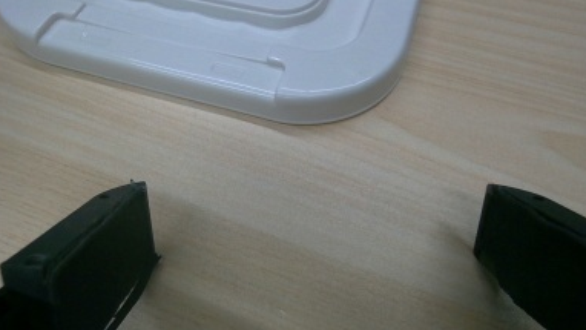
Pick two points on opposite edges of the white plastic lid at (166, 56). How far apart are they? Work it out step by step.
Actual span ≈ 14.0 cm
Opposite edges: (32, 56), (404, 56)
Span in the image = 404 - 32 = 372 px
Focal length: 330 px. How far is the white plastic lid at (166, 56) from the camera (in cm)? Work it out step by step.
Depth = focal length * actual span / span in the image = 330 * 14.0 / 372 = 12.4 cm
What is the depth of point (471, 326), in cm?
8.8
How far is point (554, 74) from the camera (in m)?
0.127
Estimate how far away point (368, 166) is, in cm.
11.0
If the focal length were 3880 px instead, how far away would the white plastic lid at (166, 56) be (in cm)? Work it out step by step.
Depth = focal length * actual span / span in the image = 3880 * 14.0 / 372 = 146.0 cm
